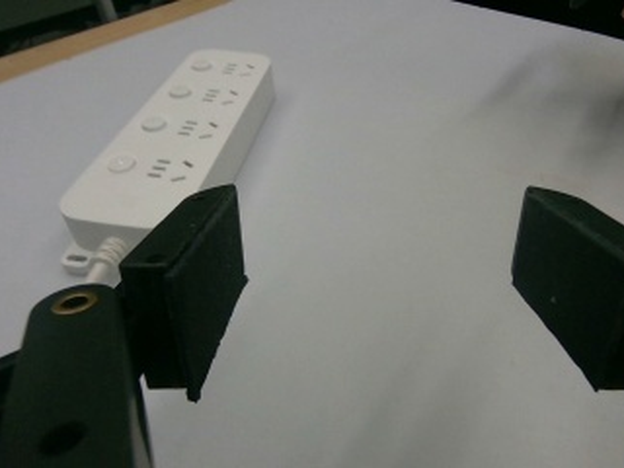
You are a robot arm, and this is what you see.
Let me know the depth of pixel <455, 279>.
22.3 centimetres
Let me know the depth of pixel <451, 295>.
21.6 centimetres
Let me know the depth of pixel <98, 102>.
35.8 centimetres
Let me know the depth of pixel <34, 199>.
27.6 centimetres
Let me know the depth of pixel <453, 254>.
23.6 centimetres
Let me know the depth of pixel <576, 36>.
45.4 centimetres
